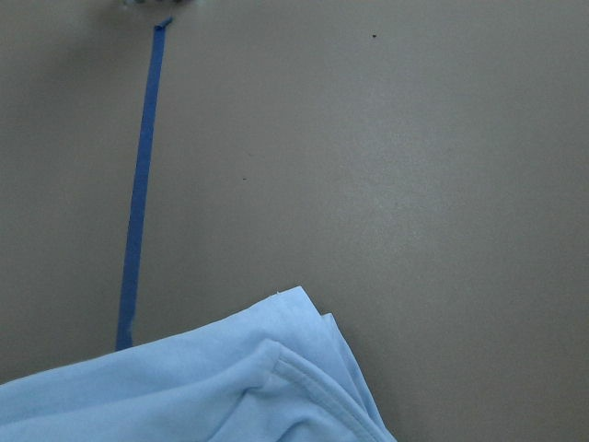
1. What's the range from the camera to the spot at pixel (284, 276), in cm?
27.6
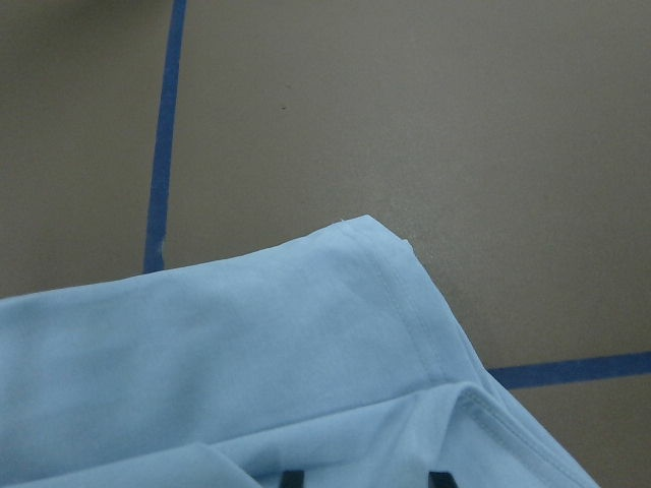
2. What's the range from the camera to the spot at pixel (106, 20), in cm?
35.3
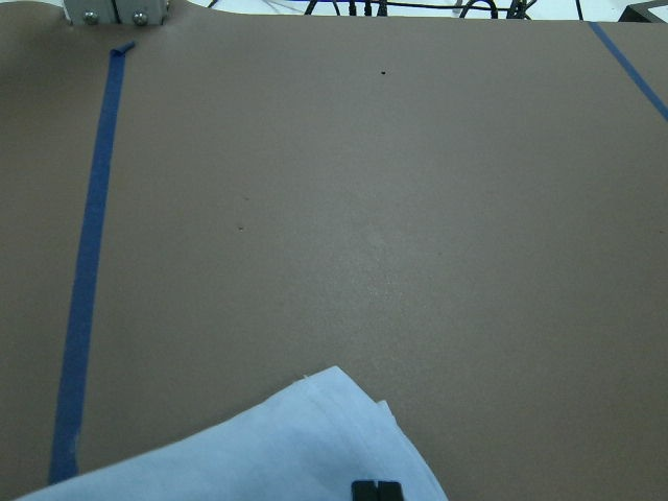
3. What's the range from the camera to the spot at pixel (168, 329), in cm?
22.0
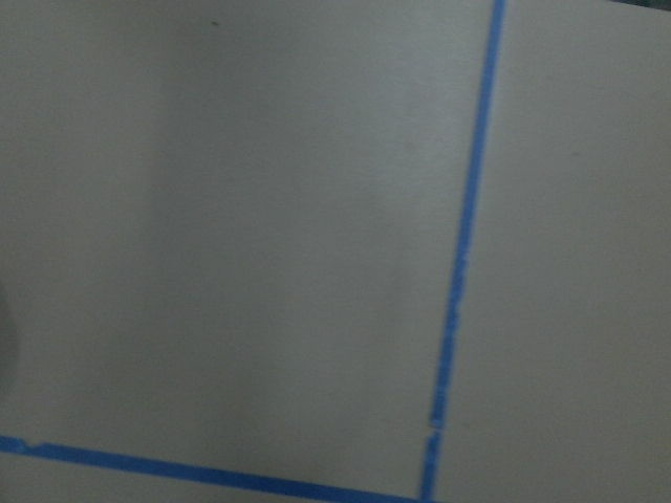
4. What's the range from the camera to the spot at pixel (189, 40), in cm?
37.0
